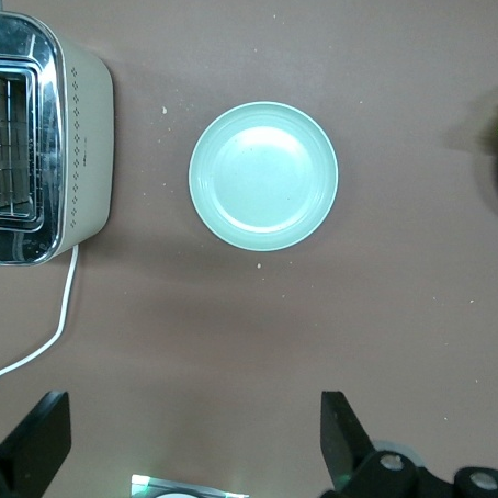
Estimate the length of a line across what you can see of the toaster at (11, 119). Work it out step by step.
True span ≈ 24.4 cm
Edge pixels: (11, 12), (11, 264)
Apparent span = 264 − 12 = 252 px
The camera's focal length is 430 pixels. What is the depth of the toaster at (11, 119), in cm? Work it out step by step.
Distance = focal length × true span / apparent span = 430 × 24.4 / 252 = 41.6 cm
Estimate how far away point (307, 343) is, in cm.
64.1
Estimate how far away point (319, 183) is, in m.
0.58
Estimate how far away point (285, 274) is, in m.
0.62
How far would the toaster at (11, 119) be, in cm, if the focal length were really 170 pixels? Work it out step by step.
Distance = focal length × true span / apparent span = 170 × 24.4 / 252 = 16.5 cm
